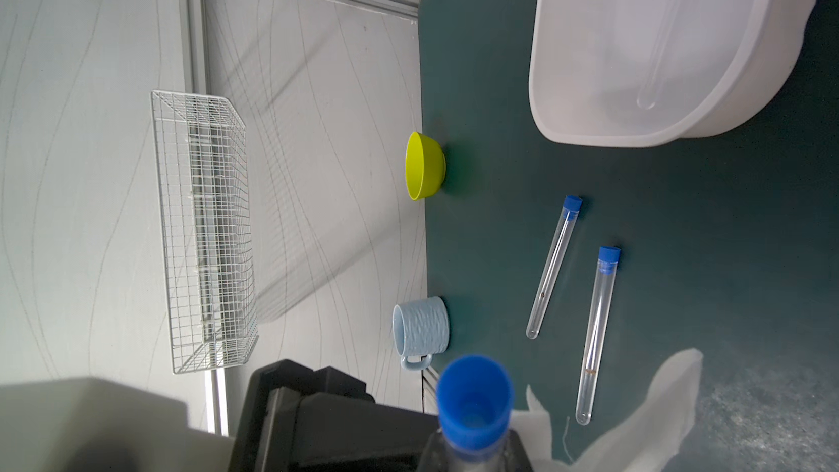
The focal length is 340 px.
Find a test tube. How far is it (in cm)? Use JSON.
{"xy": [604, 282], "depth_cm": 29.0}
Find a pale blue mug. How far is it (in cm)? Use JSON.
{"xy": [419, 324], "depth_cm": 60.5}
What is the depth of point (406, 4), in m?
0.70
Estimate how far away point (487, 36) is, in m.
0.46
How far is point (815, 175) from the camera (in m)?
0.17
